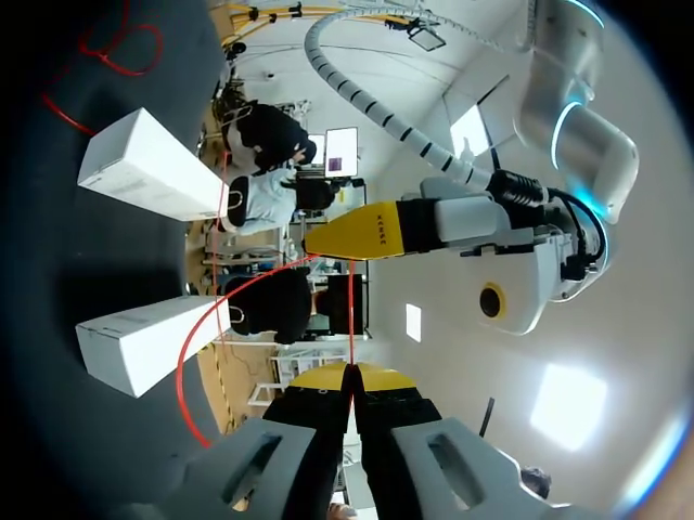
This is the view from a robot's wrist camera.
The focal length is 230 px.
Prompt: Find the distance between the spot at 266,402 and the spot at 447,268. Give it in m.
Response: About 2.93 m apart.

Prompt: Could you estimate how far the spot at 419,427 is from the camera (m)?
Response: About 0.05 m from the camera.

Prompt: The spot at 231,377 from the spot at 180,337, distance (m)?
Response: Around 2.46 m.

